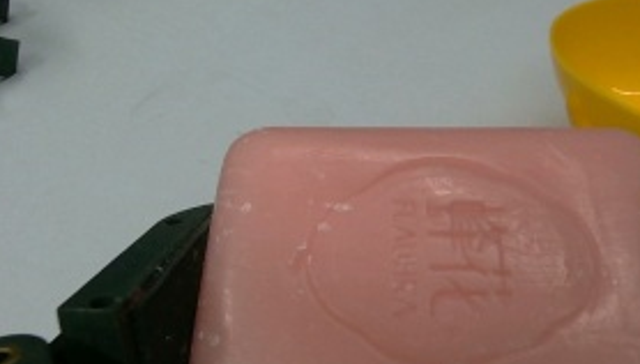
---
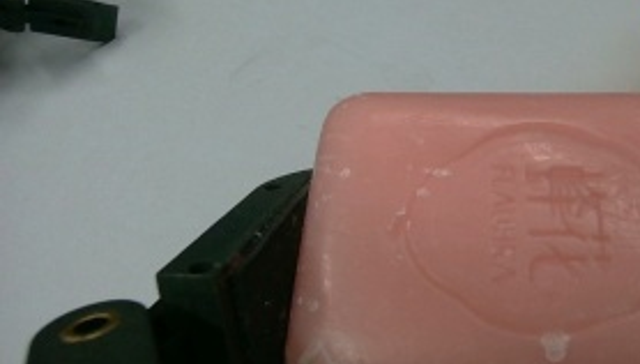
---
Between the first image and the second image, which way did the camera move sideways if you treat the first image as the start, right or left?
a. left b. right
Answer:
a
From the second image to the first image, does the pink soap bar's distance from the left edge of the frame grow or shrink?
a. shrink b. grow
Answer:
a
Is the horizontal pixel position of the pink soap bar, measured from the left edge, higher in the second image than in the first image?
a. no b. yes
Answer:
b
